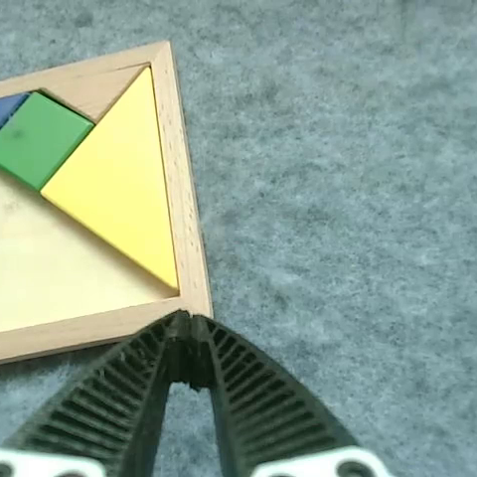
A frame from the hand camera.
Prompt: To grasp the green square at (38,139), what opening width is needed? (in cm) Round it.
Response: Roughly 3 cm.

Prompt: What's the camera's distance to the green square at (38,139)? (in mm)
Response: Somewhere near 179 mm.

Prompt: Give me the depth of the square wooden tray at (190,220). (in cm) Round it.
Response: 16 cm.

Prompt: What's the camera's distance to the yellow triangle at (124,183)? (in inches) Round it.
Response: It's roughly 7 in from the lens.

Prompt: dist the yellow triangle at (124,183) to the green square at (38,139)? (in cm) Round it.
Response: They're about 4 cm apart.

